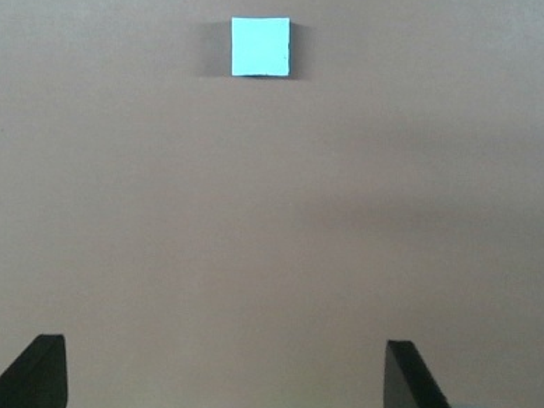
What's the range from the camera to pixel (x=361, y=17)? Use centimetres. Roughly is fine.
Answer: 60 cm
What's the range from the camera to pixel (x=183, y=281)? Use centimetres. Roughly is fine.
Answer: 67 cm
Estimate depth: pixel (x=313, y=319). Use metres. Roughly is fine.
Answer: 0.69 m
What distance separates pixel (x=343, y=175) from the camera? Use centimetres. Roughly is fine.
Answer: 64 cm
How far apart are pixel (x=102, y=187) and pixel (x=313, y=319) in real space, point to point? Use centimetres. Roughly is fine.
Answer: 30 cm
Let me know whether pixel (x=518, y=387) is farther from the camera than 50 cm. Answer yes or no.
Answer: yes
